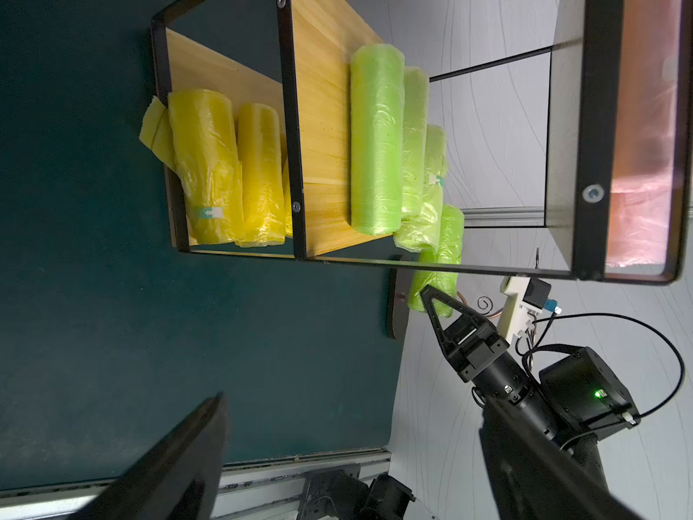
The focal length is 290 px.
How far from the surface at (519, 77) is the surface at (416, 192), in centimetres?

50.7 centimetres.

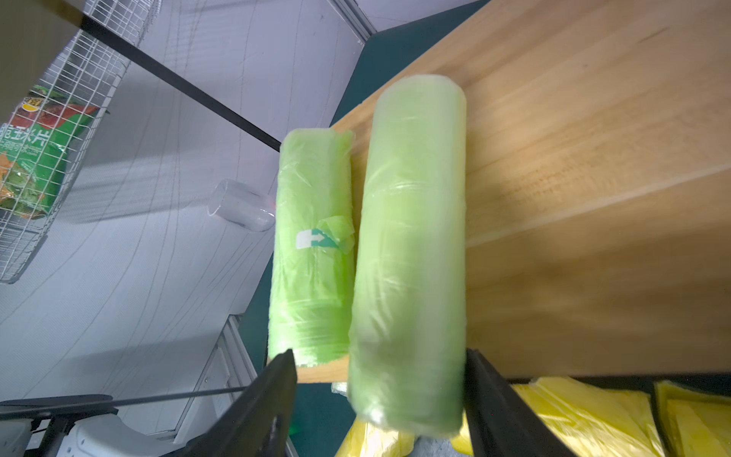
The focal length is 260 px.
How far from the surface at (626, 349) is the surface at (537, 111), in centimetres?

9.9 centimetres.

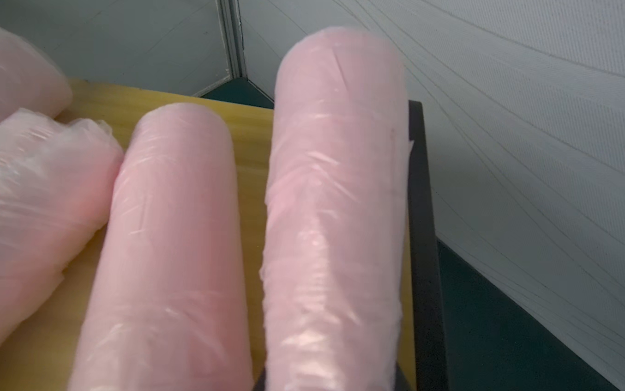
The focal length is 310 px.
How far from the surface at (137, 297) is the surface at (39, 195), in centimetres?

6.3 centimetres.

